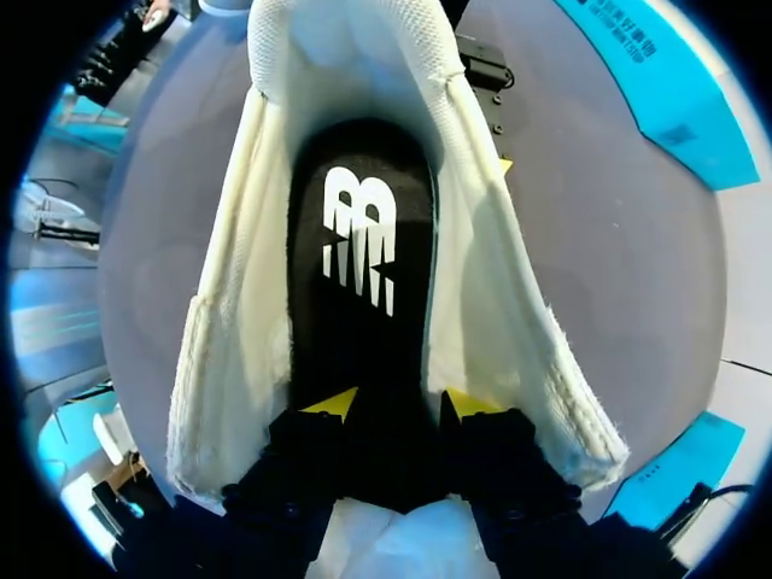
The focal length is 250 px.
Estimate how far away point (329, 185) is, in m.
0.10
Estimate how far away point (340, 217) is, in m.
0.10
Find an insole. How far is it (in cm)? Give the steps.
Location: (360, 238)
Opposite edges: (290, 318), (425, 314)
Apparent size = √((425 − 290)² + (318 − 314)²) = 135 px
Real size ≈ 5.7 cm
Distance from the camera = focal length × real size / apparent size = 250 × 5.7 / 135 = 10.6 cm
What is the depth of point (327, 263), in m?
0.10
